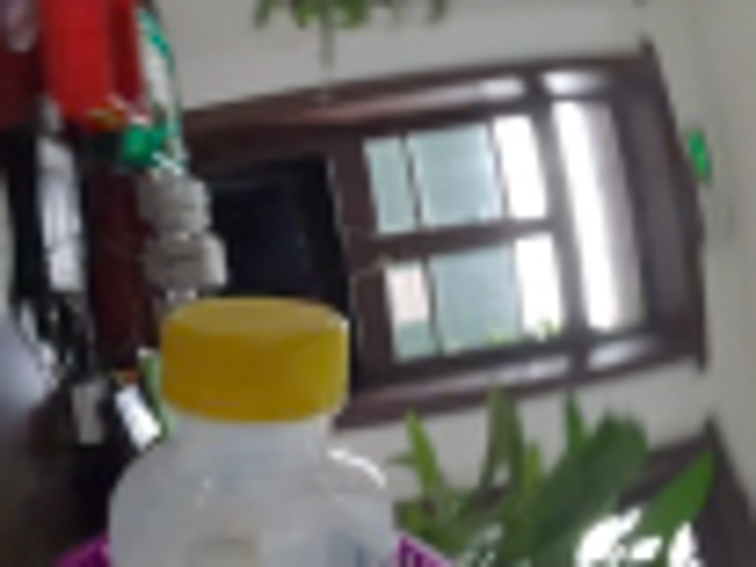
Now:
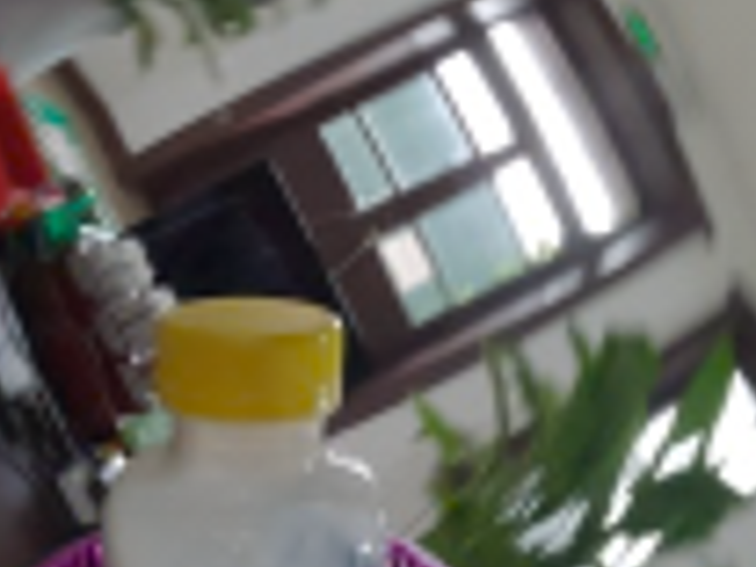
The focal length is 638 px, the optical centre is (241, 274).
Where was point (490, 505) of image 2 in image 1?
[454, 544]
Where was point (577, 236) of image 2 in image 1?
[578, 324]
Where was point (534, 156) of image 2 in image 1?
[559, 236]
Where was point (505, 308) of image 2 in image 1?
[489, 371]
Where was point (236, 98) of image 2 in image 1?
[296, 89]
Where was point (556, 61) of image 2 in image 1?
[608, 154]
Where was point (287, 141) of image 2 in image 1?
[337, 145]
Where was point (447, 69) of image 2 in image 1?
[503, 127]
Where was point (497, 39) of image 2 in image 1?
[561, 115]
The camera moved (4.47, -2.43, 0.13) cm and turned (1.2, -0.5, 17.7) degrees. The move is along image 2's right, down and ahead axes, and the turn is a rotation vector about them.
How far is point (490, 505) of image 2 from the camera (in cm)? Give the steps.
Match in image 1: (454, 544)
Lens distortion: too large to triangulate
Depth ≈ 52.9 cm
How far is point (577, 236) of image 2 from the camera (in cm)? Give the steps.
Match in image 1: (578, 324)
Lens distortion: too large to triangulate
Depth ≈ 321.2 cm
